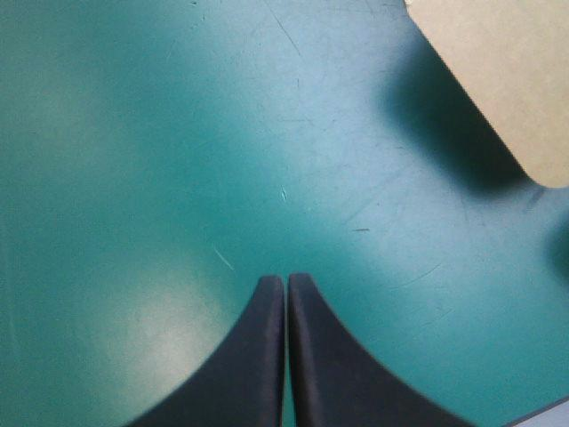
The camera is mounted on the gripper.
**Question:** The point at (220, 253) — depth (mm)?
**Answer:** 268

**Question:** what is distance between the point at (391, 174) and the point at (49, 363)
Measure in mm.
**Answer:** 239

**Question:** the depth at the point at (391, 174) (mm)?
**Answer:** 260

**Question:** Find the depth of the point at (263, 254). Measure in mm.
**Answer:** 265

